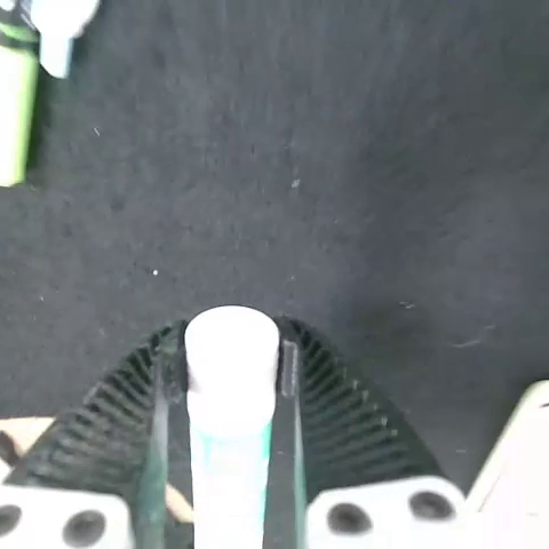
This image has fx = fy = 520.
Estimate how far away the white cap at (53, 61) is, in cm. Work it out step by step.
Physical span ≈ 1.1 cm
Endpoints: (52, 76), (57, 36)
Span in pixels = √((57 − 52)² + (76 − 36)²) = 40 px
Distance = focal length × physical span / span in pixels = 520 × 1.1 / 40 = 14.3 cm
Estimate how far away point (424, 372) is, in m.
0.189
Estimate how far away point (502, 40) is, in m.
0.131
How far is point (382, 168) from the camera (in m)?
0.152
